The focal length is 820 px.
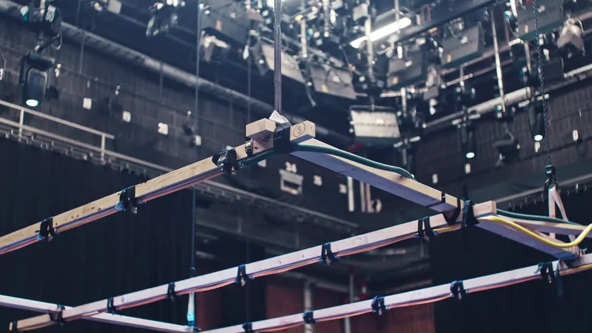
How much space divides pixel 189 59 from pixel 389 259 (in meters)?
3.62

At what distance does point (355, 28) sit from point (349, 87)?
75cm

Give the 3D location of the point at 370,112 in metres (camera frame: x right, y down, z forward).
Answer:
(0.93, -0.68, 10.21)

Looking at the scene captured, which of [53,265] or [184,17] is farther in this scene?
[184,17]

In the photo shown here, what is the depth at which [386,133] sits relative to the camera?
33.4ft

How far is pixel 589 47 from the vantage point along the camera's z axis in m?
8.95

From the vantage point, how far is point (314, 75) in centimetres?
979

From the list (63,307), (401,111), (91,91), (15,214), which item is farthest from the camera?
(401,111)

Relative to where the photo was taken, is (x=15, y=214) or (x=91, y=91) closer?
(x=15, y=214)

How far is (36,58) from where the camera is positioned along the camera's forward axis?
733 centimetres

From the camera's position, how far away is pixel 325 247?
164 inches

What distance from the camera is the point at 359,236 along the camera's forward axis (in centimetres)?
408

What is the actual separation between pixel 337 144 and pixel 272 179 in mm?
1726

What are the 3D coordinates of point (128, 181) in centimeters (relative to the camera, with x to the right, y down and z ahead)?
(-167, 15, 820)

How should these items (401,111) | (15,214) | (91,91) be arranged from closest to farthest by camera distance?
(15,214)
(91,91)
(401,111)

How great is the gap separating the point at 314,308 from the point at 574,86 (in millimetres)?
4232

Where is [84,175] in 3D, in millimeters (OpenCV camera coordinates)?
(-2020, 87, 7838)

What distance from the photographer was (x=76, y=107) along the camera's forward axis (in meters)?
8.45

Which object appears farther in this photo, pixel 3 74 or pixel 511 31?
pixel 511 31

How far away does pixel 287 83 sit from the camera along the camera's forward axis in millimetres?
9646

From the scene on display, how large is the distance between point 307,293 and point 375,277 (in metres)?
1.06

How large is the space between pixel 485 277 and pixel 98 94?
212 inches

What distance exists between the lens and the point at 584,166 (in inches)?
352
